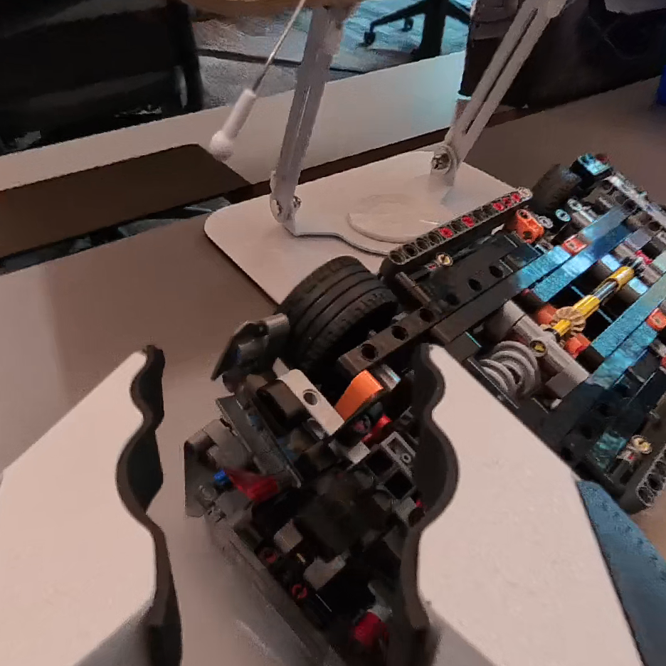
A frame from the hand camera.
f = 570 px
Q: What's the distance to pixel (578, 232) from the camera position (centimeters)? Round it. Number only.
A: 28
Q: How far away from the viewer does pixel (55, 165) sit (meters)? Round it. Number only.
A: 0.47
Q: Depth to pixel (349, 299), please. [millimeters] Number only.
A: 182
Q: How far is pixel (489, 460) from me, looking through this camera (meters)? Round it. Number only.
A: 0.10
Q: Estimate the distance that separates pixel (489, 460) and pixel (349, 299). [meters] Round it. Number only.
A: 0.09
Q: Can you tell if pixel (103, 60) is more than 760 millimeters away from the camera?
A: yep
